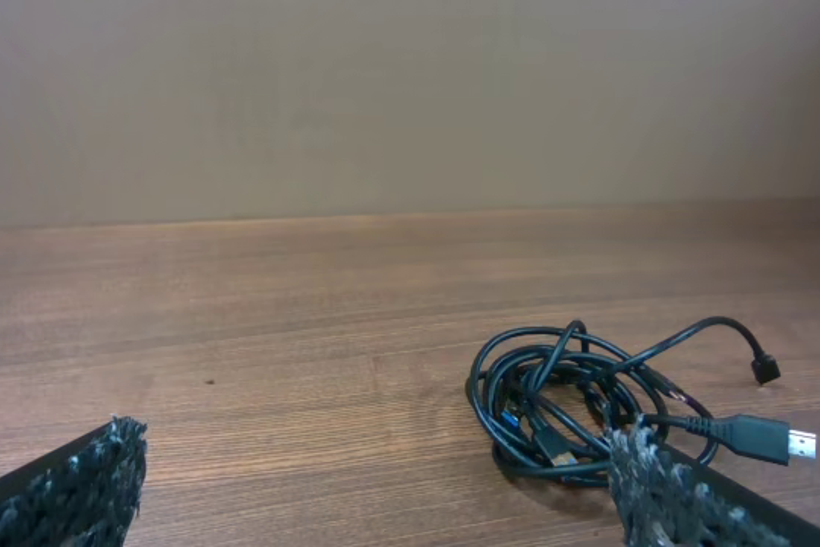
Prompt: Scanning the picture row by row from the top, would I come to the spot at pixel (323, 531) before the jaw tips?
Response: no

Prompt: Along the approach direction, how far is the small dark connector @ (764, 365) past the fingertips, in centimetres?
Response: approx. 22.5cm

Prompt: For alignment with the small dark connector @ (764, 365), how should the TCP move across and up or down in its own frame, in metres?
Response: 0.282m to the right and 0.147m down

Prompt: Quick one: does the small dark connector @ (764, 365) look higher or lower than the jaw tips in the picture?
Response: higher

